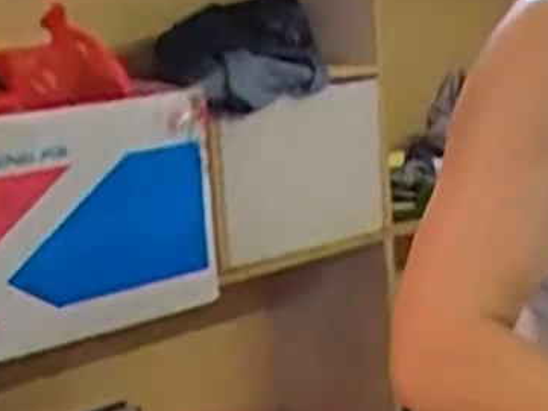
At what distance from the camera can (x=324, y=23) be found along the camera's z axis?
1.497 meters

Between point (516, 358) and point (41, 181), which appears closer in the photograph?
point (516, 358)

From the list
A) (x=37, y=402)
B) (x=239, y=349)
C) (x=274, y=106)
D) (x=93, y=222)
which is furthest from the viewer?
(x=239, y=349)

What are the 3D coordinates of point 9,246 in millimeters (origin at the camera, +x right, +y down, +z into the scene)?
(-292, 45, 1224)

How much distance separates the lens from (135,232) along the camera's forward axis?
1.307 m

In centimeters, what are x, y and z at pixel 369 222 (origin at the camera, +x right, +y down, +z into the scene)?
(14.4, 2.5, 165.0)

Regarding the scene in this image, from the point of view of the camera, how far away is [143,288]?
1.297 meters

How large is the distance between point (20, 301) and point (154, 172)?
21.1 cm

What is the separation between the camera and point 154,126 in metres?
1.273

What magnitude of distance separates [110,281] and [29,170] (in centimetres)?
19.0

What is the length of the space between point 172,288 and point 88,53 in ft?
1.020

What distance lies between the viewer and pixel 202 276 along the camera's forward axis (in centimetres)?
132.3

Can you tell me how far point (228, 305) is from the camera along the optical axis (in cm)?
138.1

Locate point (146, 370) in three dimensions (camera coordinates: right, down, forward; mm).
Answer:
(-207, 269, 1796)

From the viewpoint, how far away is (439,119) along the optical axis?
2.070 metres

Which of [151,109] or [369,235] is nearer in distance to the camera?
[151,109]

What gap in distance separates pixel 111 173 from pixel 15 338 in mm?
219

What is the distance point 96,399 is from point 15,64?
0.574 metres

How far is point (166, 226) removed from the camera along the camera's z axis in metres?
1.306

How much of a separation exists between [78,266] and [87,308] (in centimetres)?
5.3

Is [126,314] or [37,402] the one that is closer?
[126,314]

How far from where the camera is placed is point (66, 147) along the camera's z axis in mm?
1209

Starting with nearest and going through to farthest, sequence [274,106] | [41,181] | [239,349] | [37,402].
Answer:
[41,181]
[274,106]
[37,402]
[239,349]
